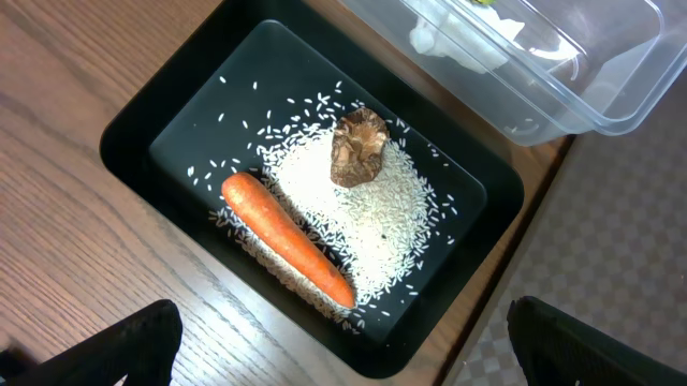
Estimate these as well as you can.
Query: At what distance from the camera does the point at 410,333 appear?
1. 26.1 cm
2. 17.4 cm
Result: 1
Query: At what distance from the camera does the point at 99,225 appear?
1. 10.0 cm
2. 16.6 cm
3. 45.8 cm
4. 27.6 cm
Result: 4
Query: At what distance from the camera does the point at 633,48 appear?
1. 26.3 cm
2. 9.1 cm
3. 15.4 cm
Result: 1
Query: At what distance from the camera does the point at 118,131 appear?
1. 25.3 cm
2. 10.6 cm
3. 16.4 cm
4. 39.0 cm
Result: 1
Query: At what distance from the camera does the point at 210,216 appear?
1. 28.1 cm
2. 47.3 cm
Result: 1
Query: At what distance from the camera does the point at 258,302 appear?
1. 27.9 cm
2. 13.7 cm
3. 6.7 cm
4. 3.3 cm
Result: 1
